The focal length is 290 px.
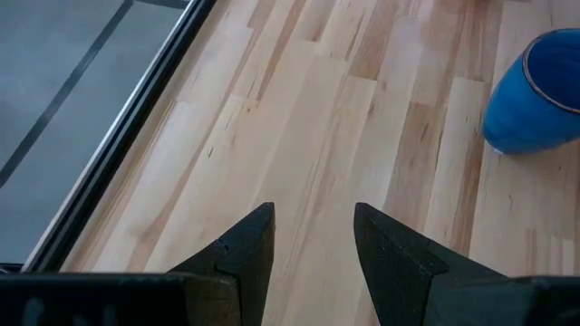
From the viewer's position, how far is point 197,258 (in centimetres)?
6.5

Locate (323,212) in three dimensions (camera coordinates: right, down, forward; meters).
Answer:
(0.034, 0.050, 0.316)

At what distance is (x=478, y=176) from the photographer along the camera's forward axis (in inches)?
12.25

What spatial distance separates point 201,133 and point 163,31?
62.99 inches

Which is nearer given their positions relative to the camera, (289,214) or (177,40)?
(289,214)

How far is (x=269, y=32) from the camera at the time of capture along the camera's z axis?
423mm

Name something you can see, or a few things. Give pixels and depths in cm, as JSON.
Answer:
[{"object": "desk", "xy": [299, 108], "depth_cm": 36.9}]

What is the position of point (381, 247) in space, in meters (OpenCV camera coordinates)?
(0.025, 0.023, 0.082)

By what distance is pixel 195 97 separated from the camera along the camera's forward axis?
393 mm

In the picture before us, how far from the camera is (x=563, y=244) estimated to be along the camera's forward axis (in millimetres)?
277

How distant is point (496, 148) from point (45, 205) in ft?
5.60

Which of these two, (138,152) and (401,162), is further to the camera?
(138,152)

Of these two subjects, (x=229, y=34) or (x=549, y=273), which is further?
(x=229, y=34)

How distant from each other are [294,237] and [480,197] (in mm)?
198

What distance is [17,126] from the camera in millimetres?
1525

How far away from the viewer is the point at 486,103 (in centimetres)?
34.2

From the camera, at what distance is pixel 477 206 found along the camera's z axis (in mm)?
300

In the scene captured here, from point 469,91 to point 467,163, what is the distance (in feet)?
0.31
